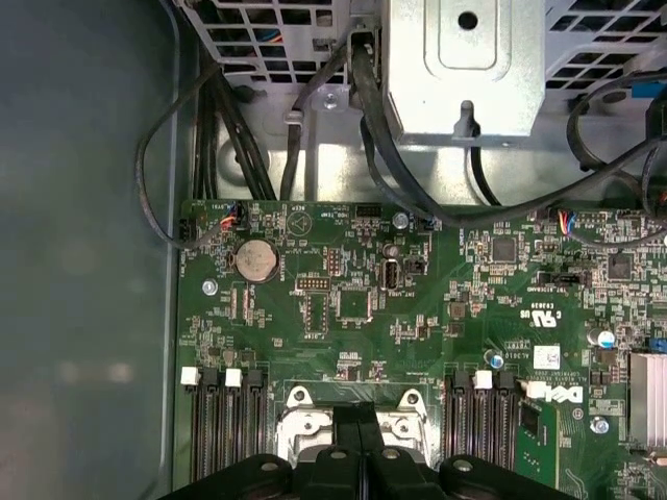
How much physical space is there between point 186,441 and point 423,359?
12.4 cm

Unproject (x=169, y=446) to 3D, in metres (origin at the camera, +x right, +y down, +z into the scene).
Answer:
(-0.080, 0.095, 0.202)

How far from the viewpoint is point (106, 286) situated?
0.490ft

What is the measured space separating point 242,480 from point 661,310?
0.216 m

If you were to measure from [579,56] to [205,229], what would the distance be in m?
0.190

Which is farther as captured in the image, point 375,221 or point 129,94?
point 375,221

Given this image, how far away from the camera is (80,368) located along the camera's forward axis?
0.442 ft

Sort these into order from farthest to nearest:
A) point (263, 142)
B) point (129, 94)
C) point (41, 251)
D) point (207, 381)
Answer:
point (263, 142)
point (207, 381)
point (129, 94)
point (41, 251)

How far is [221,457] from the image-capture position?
20.2 centimetres

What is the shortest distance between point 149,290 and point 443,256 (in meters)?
0.139

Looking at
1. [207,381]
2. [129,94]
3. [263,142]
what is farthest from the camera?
[263,142]

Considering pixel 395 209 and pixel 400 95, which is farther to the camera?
pixel 395 209

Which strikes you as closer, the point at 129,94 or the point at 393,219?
the point at 129,94

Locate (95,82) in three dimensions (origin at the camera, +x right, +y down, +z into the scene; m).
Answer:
(-0.080, -0.058, 0.139)

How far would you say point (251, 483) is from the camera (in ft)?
0.309

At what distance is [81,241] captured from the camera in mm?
134

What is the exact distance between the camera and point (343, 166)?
0.731 feet

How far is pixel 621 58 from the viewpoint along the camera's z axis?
181mm

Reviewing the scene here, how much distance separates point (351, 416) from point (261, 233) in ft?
0.334

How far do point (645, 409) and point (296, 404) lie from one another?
0.166 metres

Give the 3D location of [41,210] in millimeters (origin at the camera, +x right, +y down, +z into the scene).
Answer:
(-81, -12, 115)

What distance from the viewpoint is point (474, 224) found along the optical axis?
0.195 metres

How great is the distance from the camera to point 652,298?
20.4 cm
